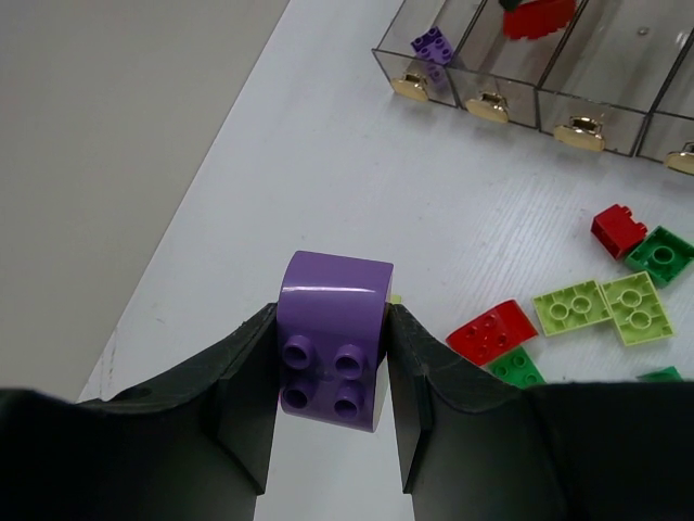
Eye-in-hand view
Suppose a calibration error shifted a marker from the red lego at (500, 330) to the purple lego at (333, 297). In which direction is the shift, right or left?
Left.
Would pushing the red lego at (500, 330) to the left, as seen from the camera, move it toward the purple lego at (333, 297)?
Yes.
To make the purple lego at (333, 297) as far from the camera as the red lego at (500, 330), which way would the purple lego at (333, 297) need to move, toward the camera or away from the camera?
Away from the camera.
